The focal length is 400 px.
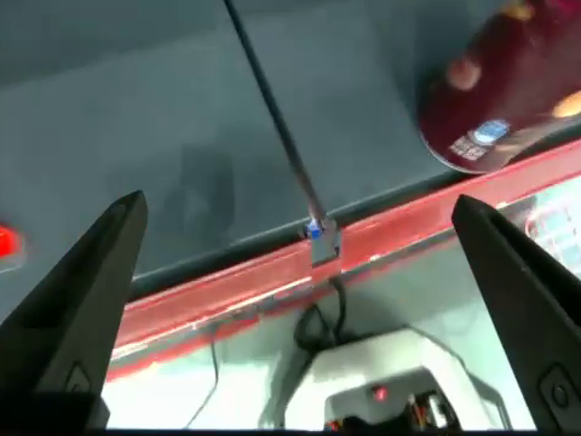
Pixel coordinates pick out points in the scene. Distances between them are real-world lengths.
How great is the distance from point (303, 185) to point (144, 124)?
0.321ft

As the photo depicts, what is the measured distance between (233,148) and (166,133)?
0.128 ft

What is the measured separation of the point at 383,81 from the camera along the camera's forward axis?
252 millimetres

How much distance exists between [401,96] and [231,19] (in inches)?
4.64

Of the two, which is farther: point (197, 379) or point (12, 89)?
point (197, 379)

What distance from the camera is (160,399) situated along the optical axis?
0.995 metres

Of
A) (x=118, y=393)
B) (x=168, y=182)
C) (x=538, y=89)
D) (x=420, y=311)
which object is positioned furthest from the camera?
(x=420, y=311)

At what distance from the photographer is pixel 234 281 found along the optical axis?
0.221m

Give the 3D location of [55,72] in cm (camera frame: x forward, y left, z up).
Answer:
(22.8, 13.8, 8.5)

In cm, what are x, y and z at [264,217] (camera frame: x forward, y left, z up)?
(21.9, 1.4, 0.0)

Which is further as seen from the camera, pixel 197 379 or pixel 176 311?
pixel 197 379

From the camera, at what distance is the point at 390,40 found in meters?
0.261

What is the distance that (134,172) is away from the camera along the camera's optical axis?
21.7cm

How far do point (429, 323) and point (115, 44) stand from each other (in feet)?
3.859

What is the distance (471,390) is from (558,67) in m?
1.018

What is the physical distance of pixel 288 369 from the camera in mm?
1063

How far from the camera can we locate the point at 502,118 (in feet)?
0.647

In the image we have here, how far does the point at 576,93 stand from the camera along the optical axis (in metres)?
0.170

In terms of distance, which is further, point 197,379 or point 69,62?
point 197,379

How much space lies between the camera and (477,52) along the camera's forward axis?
195 millimetres

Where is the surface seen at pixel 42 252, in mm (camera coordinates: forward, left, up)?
(200, 128, -18)

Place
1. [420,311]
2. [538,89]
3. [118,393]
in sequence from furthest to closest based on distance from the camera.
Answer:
[420,311] → [118,393] → [538,89]

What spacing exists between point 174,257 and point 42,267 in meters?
0.067
